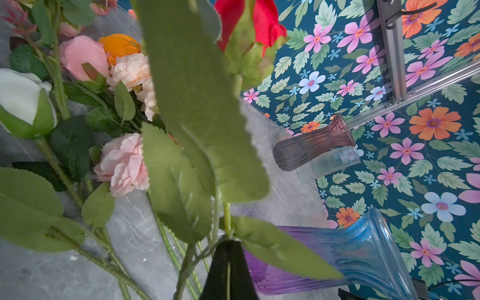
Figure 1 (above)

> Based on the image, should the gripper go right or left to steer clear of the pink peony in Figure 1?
right
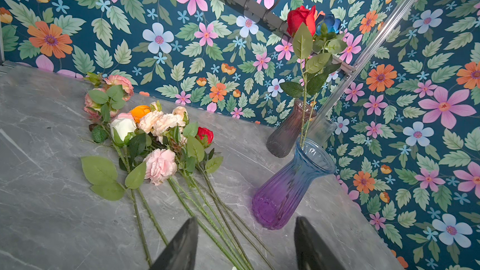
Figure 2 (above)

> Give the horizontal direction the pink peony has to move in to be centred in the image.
right
